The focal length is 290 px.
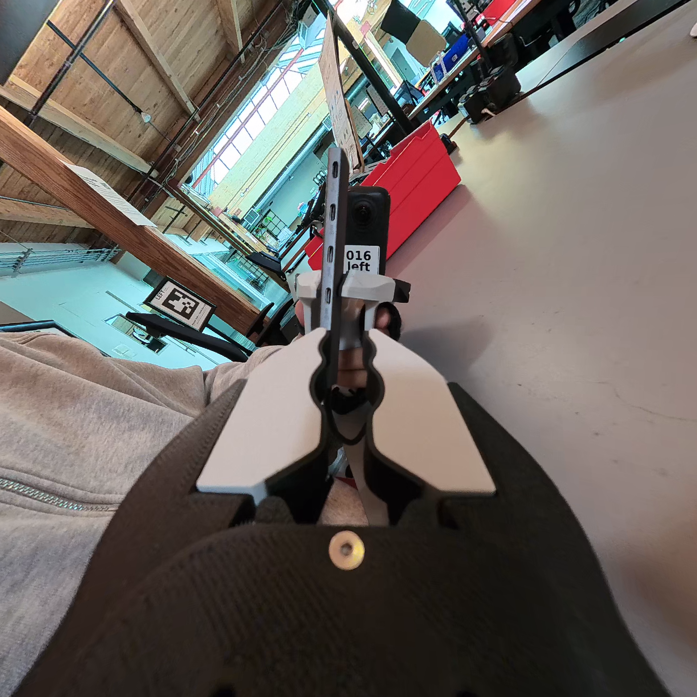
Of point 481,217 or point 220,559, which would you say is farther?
point 481,217

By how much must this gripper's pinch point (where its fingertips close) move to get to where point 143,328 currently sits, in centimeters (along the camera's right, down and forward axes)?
(-322.4, -30.4, 445.6)

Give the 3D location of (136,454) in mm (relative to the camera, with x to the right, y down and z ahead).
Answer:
(-169, 85, 234)

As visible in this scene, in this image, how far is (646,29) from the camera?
0.342m

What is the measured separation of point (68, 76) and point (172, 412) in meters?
4.787

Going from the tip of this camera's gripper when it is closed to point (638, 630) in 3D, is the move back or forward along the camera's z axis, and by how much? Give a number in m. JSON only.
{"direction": "back", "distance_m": 0.052}

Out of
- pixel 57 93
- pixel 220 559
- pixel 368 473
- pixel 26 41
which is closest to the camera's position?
pixel 220 559

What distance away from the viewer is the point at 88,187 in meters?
1.533

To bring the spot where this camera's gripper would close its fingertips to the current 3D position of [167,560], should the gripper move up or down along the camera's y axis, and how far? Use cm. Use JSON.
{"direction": "down", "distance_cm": 4.5}

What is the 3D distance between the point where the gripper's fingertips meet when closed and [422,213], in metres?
0.423

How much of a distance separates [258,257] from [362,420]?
2.562m

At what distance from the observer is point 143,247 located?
1.688 meters

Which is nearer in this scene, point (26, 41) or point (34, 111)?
point (26, 41)

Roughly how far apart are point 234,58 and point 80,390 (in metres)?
6.571

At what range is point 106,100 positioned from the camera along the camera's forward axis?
361.4 cm

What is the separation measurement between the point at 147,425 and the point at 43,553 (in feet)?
0.412

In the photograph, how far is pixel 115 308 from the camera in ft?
14.866

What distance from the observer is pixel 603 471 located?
12.5 centimetres

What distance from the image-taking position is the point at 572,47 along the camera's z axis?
1.632ft

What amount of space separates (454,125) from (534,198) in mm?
694

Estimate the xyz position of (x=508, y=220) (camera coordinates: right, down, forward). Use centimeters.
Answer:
(16.8, -13.5, 30.7)

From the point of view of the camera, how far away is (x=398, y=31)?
214.4 cm

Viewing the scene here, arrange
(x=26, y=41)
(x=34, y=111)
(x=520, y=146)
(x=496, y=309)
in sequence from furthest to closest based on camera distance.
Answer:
(x=34, y=111) > (x=26, y=41) > (x=520, y=146) > (x=496, y=309)

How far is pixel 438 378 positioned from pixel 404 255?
1.348ft

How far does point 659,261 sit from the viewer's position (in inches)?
6.40

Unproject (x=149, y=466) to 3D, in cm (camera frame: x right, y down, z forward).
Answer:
(-4.7, 2.8, 6.8)

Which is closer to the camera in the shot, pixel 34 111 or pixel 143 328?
pixel 34 111
